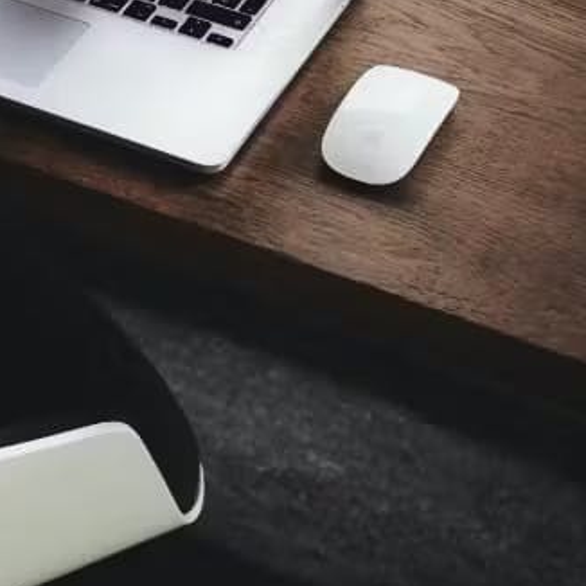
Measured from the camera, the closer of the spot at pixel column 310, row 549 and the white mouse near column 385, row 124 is the white mouse near column 385, row 124.
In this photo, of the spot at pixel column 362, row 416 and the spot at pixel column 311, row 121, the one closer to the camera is the spot at pixel column 311, row 121.
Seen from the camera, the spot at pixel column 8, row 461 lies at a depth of 1.57 metres.
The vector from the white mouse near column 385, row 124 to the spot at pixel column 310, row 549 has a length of 0.71 metres.
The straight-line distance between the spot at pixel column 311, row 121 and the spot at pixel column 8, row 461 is 0.30 metres.
